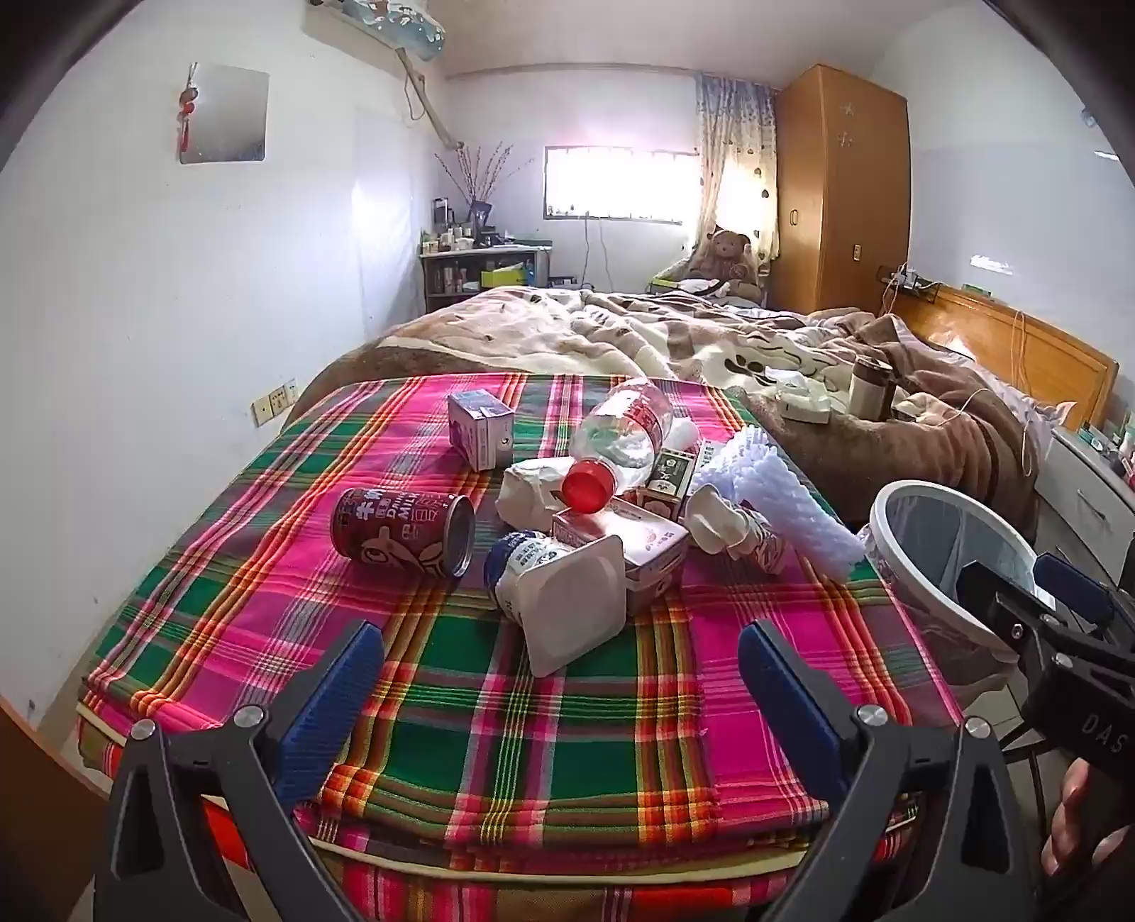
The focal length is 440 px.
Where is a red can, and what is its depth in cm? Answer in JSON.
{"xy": [419, 532], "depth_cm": 24.3}
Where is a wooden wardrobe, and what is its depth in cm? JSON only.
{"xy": [825, 238], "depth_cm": 157.2}
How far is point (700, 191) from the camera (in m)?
2.088
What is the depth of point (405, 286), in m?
2.107
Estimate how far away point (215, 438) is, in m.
1.042
